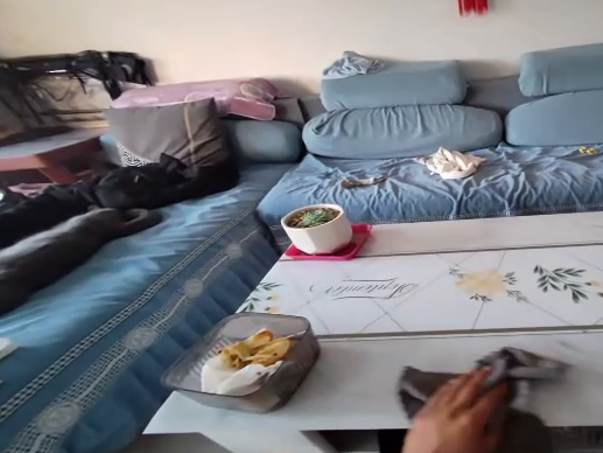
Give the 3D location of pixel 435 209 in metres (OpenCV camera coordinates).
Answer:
(0.434, -0.077, 1.157)

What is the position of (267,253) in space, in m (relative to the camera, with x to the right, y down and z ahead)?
(-0.103, 0.128, 1.449)

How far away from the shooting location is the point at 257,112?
1.78m

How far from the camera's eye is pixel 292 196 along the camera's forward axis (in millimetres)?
1427

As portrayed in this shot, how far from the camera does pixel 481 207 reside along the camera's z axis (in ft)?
3.52

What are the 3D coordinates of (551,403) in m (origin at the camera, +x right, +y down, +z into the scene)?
(0.282, 0.282, 0.356)

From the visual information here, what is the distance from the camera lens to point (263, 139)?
1.79 metres

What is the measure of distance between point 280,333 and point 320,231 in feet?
0.94

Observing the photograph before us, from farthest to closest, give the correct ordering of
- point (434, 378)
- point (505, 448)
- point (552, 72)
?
point (552, 72), point (434, 378), point (505, 448)

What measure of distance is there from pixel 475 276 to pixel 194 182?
1.32 metres

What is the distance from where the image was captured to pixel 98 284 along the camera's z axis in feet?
3.84

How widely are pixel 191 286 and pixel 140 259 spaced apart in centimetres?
17.9

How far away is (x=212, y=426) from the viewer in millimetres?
594

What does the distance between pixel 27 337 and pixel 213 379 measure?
0.57 m

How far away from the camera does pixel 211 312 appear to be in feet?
3.91

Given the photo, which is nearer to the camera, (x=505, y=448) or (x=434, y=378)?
(x=505, y=448)

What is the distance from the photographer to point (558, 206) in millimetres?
959

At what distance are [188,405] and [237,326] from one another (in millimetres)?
181

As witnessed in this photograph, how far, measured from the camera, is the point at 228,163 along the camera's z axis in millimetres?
1758

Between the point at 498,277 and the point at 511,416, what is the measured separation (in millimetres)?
317

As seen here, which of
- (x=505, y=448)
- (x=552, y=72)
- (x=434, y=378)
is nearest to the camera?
(x=505, y=448)
